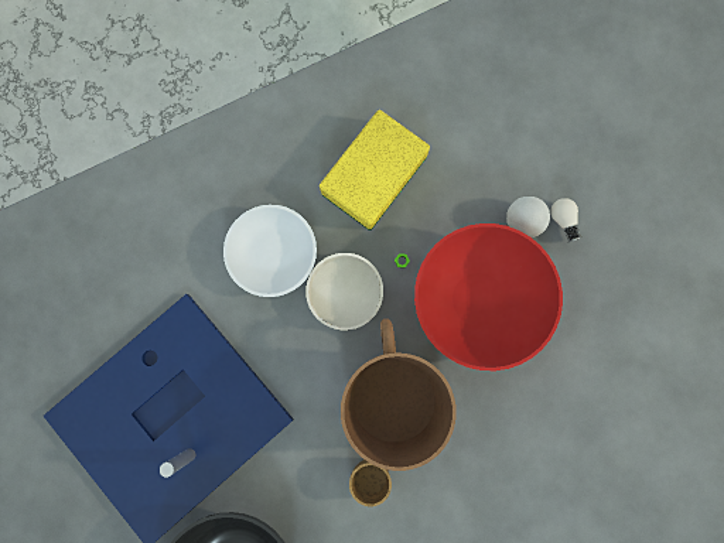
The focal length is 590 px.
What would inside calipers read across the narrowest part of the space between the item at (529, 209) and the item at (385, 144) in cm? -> 9.4 centimeters
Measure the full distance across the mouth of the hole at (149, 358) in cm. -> 1.5 centimeters
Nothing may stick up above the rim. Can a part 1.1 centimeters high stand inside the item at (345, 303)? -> Yes
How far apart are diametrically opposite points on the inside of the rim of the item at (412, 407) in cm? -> 8.8 centimeters
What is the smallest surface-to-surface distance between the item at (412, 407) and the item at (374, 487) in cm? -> 1.2 centimeters
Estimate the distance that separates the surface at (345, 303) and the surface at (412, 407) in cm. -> 11.8 centimeters
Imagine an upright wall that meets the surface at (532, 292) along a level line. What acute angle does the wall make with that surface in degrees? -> 42 degrees
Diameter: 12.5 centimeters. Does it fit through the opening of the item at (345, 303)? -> No
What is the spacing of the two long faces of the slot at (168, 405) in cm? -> 3.4 centimeters
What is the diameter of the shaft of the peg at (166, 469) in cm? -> 1.2 centimeters
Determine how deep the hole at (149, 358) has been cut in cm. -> 0.7 centimeters
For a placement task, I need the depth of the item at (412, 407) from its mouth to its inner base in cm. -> 8.4 centimeters
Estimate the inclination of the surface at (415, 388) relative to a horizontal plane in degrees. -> 0 degrees
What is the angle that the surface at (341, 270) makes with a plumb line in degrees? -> 90 degrees
